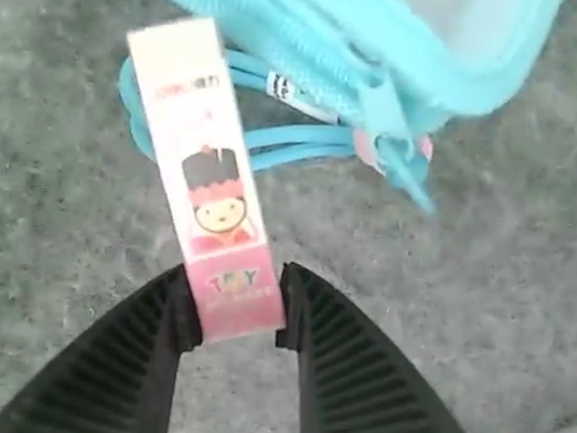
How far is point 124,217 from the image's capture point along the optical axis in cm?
20.8

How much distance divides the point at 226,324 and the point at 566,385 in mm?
179

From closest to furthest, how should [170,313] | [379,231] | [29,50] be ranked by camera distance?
[170,313] < [29,50] < [379,231]

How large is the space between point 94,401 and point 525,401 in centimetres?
20.4

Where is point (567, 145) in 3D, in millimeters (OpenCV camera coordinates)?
(104, -26, 213)

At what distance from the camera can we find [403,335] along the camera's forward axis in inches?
8.98

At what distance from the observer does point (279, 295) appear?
12.0 cm

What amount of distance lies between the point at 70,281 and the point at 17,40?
0.294ft

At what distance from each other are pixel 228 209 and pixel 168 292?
0.022 meters

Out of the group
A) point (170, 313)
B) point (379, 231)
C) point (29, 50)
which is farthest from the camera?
point (379, 231)

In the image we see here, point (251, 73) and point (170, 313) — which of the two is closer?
point (170, 313)

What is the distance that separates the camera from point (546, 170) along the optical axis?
21.5cm

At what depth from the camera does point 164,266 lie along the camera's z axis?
214 millimetres

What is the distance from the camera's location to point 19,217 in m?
0.205

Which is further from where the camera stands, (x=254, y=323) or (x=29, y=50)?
(x=29, y=50)

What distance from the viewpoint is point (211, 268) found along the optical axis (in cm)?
11.6

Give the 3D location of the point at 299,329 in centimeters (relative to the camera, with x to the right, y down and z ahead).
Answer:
(0.2, 2.3, 11.4)

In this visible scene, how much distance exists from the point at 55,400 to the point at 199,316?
38 millimetres

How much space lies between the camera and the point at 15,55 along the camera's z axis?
18.9cm

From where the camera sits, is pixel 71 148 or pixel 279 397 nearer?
pixel 71 148

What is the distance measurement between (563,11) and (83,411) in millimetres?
200

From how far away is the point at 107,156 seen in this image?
20.1 centimetres

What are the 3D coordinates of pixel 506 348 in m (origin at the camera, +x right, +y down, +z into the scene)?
(0.088, 0.053, 0.232)
